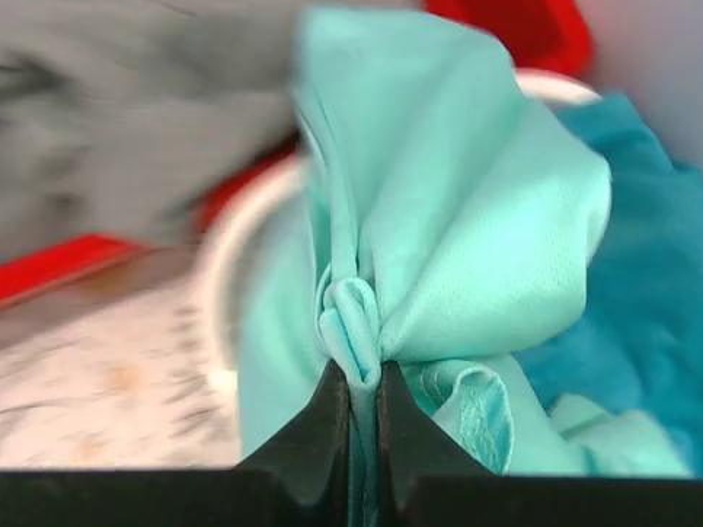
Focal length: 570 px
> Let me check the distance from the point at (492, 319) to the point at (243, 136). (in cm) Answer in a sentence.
They're about 15.9 cm apart.
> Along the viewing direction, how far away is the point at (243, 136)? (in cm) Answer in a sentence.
The depth is 25.6 cm.
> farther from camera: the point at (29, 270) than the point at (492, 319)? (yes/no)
Yes
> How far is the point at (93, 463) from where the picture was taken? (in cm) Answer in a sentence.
It's about 31.0 cm away.
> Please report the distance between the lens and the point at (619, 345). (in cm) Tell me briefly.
30.1 cm.
